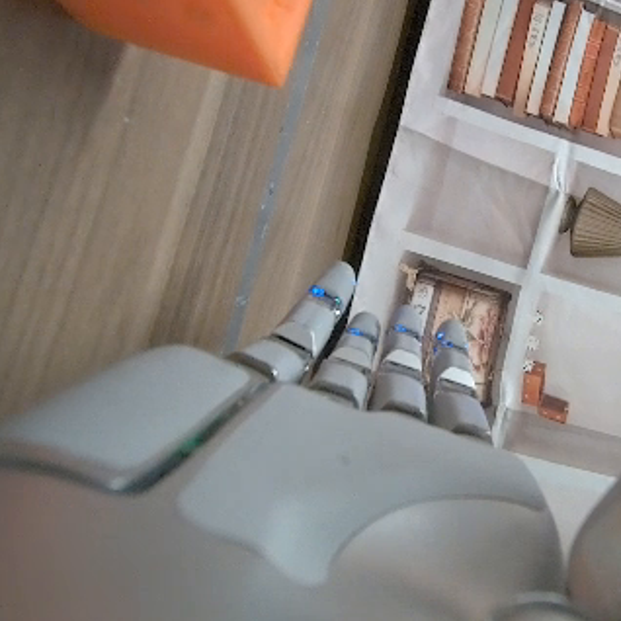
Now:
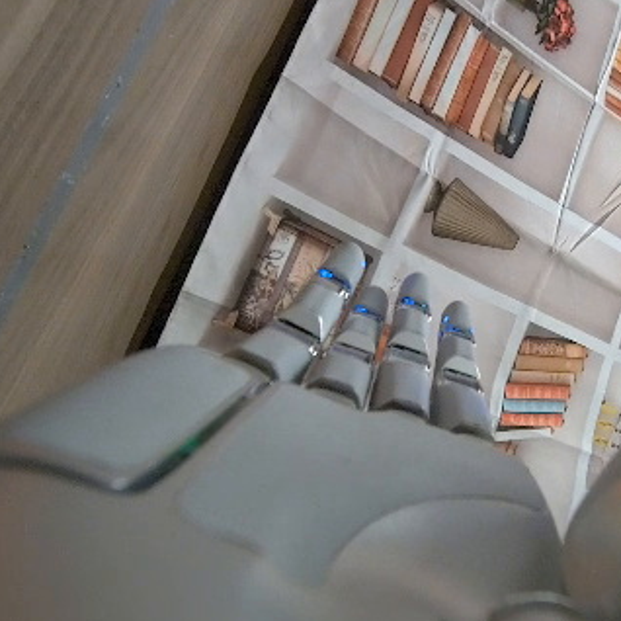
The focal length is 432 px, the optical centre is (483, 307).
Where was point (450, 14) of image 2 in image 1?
[558, 6]
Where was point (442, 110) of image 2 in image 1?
[563, 115]
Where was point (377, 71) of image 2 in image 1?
[490, 92]
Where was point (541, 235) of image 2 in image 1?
out of view
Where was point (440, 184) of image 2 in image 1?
[573, 198]
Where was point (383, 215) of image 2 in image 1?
[517, 246]
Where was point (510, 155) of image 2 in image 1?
out of view
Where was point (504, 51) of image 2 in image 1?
out of view
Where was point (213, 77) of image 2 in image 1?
[342, 147]
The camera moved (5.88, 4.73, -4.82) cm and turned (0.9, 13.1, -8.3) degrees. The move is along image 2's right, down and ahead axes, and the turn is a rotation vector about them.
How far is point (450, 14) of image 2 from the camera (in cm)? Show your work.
Match in image 1: (558, 6)
Lens distortion: small, but non-square pixels can throw off triangulation
Depth ≈ 56.3 cm
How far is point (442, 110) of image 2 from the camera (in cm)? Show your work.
Match in image 1: (563, 115)
Lens distortion: small, but non-square pixels can throw off triangulation
Depth ≈ 56.5 cm
